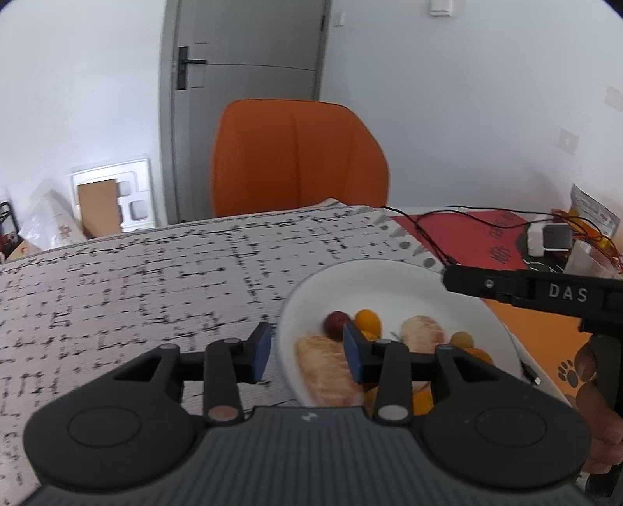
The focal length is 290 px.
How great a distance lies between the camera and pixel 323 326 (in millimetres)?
236

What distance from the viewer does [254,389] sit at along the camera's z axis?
195 millimetres

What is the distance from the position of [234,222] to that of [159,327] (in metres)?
0.20

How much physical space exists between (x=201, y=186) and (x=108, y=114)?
0.68 metres

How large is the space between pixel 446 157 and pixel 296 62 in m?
1.02

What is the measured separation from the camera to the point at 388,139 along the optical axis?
109.4cm

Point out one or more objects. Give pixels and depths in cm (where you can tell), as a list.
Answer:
- dark red fruit (337, 322)
- orange chair (296, 156): 68.0 cm
- white plate (389, 280): 27.9 cm

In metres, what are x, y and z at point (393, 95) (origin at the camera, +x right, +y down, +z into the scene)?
(0.342, -0.662, 0.995)

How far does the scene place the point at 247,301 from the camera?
0.873 feet

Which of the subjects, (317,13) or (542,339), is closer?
(542,339)

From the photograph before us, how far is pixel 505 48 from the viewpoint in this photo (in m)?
0.51

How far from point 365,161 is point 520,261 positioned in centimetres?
45.5

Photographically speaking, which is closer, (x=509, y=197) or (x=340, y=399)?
(x=340, y=399)

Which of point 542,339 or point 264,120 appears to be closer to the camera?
point 542,339

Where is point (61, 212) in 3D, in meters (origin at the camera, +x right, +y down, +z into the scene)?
(-1.259, -0.240, 1.058)

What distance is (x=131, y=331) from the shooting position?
0.21m

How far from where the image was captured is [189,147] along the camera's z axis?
135.4cm

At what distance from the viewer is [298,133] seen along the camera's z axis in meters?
0.67
